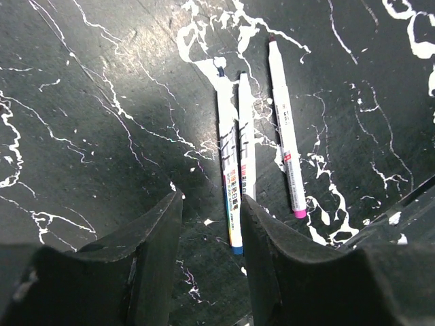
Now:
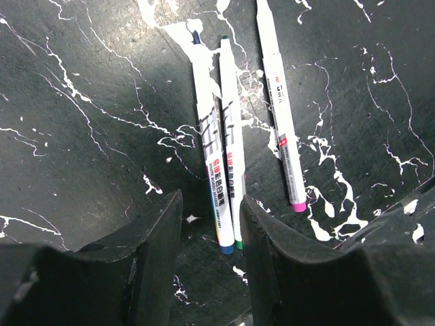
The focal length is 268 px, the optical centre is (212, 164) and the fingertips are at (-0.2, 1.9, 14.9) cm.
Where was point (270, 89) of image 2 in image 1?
[278, 113]
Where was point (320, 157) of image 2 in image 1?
[317, 172]
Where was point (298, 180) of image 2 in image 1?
[299, 191]
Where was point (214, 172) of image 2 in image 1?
[230, 181]
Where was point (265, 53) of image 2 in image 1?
[275, 85]
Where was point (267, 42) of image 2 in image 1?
[277, 76]
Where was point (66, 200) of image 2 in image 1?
[104, 202]
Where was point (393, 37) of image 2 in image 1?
[375, 75]
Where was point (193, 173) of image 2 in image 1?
[212, 182]
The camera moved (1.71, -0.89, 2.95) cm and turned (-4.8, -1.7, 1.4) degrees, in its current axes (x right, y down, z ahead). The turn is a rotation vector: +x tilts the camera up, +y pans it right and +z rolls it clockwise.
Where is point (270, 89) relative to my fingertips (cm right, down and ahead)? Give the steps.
Match in image 1: (278, 113)
Lens distortion: small
Without the rotation = (278, 113) rotated by (4.8, 1.7, -1.4) degrees = (286, 87)
Shift in x = 286 − 270 = 16 px
Pixels from centre = 286 − 212 = 74 px
Depth = (focal length × move right − pixels from centre × move ahead) ÷ shift = (268 × 1.71 − 74 × 2.95) ÷ 16 = (458.28 − 218.3) ÷ 16 = 239.98 ÷ 16 = 15.0 cm
Right of the camera = (x − centre x) × depth ÷ focal length = (270 − 212) × 15.0 ÷ 268 = 3.2 cm
Down from the camera = (y − centre y) × depth ÷ focal length = (89 − 164) × 15.0 ÷ 268 = -4.2 cm
Offset = (right, down, depth) − fingertips = (3.2, -4.2, 15.0) − (-0.2, 1.9, 14.9) = (3.4, -6.1, 0.1) cm
Would the fingertips close on that exact spot? no
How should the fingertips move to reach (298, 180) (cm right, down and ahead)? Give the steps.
Match in image 1: (299, 191)
Lens distortion: small
Without the rotation = (299, 191) rotated by (4.8, 1.7, -1.4) degrees = (308, 166)
Shift in y = 166 − 180 = -14 px
Pixels from centre = 166 − 164 = 2 px
Depth = (focal length × move down − pixels from centre × move ahead) ÷ shift = (268 × (-0.89) − 2 × 2.95) ÷ (-14) = (-238.52 − 5.9) ÷ (-14) = -244.42 ÷ (-14) = 17.5 cm
Right of the camera = (x − centre x) × depth ÷ focal length = (298 − 212) × 17.5 ÷ 268 = 5.6 cm
Down from the camera = (y − centre y) × depth ÷ focal length = (180 − 164) × 17.5 ÷ 268 = 1.0 cm
Offset = (right, down, depth) − fingertips = (5.6, 1.0, 17.5) − (-0.2, 1.9, 14.9) = (5.8, -0.9, 2.6) cm
Would the fingertips close on that exact spot? no
